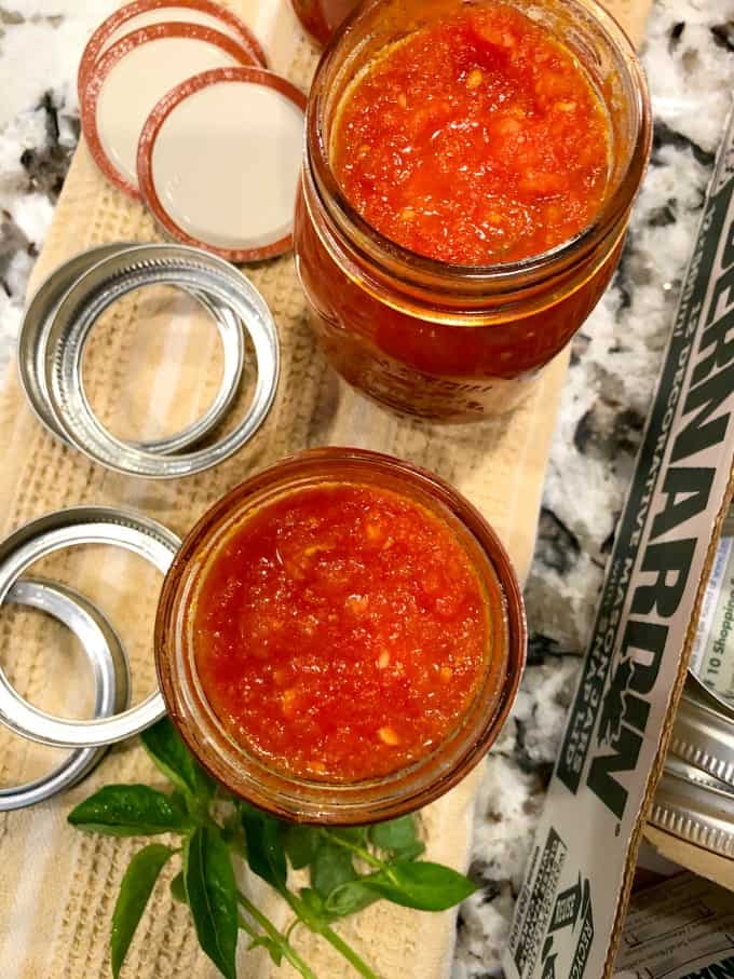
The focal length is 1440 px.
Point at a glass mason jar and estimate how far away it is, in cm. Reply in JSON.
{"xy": [334, 791], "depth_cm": 32.8}
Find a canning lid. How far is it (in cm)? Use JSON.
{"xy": [103, 297], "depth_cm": 38.5}
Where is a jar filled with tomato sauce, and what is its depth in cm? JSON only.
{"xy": [340, 639], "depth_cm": 33.2}
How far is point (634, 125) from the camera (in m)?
0.313
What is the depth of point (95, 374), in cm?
38.7
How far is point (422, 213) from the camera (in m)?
0.314
